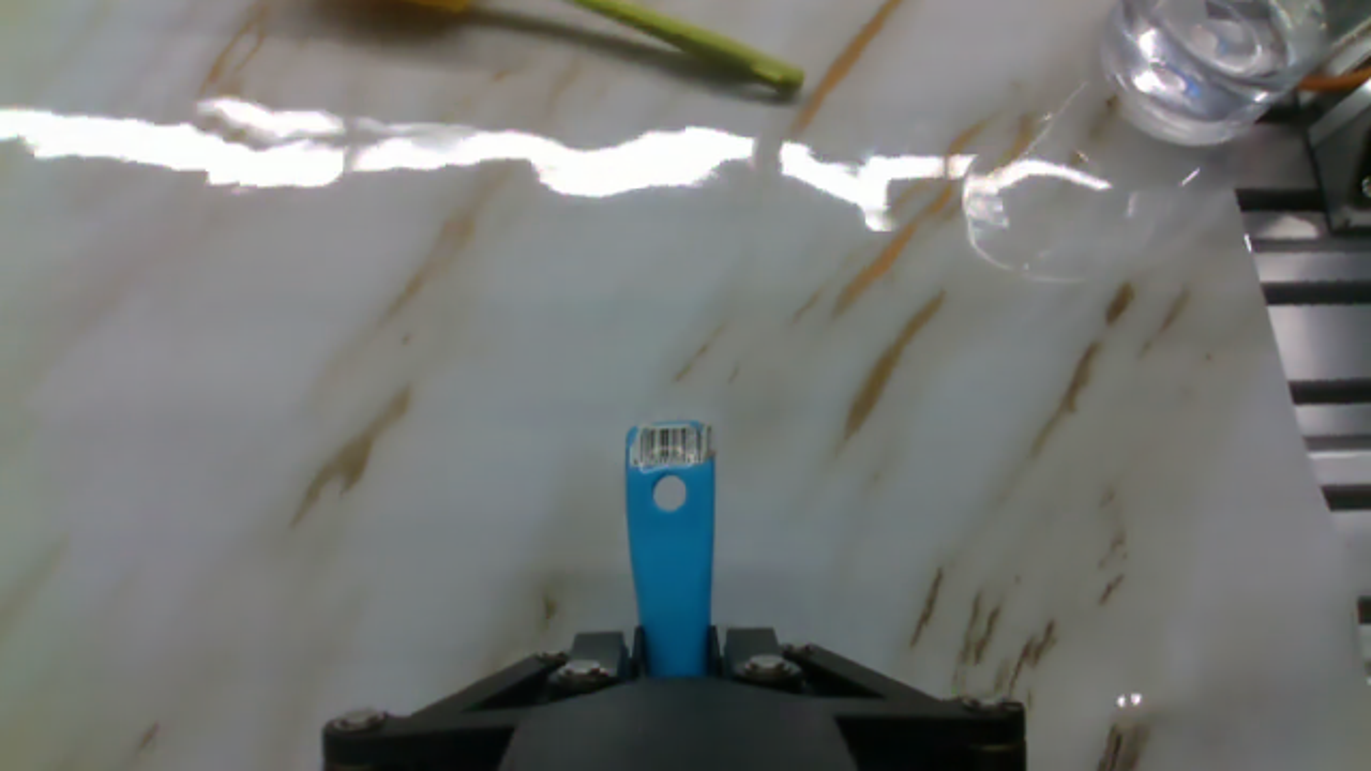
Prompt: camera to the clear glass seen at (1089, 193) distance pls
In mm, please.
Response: 367

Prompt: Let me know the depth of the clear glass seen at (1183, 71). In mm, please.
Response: 358

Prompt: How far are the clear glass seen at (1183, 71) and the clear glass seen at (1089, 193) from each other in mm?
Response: 54

